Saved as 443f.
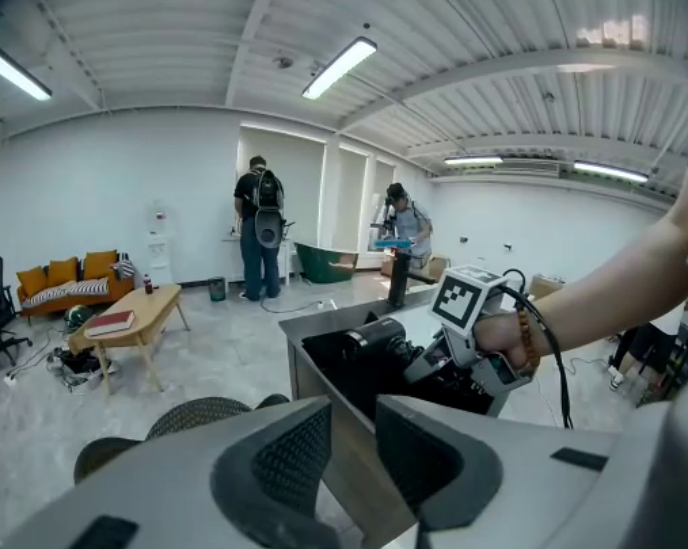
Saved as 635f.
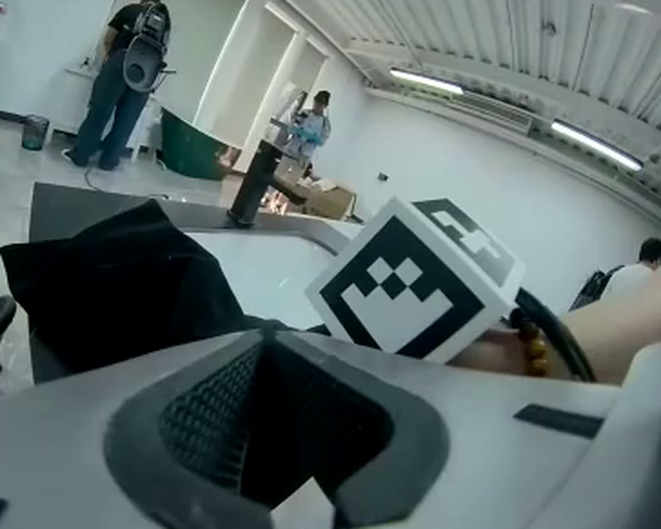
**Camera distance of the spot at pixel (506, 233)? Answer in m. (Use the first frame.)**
3.93 m.

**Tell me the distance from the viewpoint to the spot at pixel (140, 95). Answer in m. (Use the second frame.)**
1.65 m.

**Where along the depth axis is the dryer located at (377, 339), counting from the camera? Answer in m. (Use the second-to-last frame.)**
0.34 m.

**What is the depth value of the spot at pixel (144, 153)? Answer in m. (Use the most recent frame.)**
2.71 m.

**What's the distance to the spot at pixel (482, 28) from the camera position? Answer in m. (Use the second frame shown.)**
2.20 m.

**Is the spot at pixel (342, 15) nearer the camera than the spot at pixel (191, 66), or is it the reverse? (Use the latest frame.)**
The spot at pixel (191, 66).

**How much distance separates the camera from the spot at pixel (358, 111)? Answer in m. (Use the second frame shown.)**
5.16 m.

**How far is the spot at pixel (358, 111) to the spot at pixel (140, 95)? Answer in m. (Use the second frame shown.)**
4.51 m.

